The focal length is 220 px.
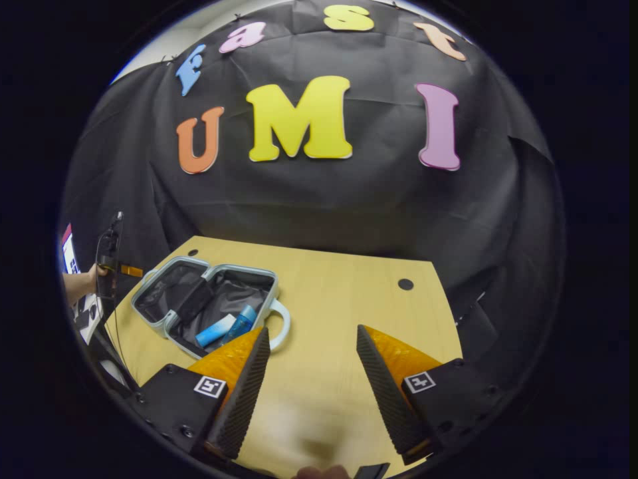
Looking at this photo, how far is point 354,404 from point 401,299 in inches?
14.24

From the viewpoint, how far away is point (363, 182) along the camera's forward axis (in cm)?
70.7

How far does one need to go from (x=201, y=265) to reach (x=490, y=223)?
106.1cm

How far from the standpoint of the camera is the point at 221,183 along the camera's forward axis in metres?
0.763

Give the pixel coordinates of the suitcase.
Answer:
(177, 292)

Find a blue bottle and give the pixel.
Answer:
(242, 320)

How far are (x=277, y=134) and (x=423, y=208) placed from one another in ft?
1.887

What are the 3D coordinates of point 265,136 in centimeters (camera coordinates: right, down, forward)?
(-17.5, -40.8, 66.2)

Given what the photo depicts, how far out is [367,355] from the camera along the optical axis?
11.6cm

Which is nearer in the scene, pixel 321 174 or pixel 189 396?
pixel 189 396

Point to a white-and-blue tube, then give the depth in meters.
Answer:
(214, 331), 0.417 meters

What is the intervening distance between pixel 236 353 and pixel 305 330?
1.359 feet

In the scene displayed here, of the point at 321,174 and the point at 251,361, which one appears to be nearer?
the point at 251,361

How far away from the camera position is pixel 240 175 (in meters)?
0.743

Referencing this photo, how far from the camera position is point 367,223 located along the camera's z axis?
30.53 inches

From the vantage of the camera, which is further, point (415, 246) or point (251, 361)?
point (415, 246)

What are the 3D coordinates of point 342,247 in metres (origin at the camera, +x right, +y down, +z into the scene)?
(0.093, 0.034, 0.848)

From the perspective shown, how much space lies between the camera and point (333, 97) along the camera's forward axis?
58.3cm

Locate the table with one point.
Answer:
(349,299)

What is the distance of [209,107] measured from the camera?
1.946ft

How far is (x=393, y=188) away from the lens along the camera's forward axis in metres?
0.698
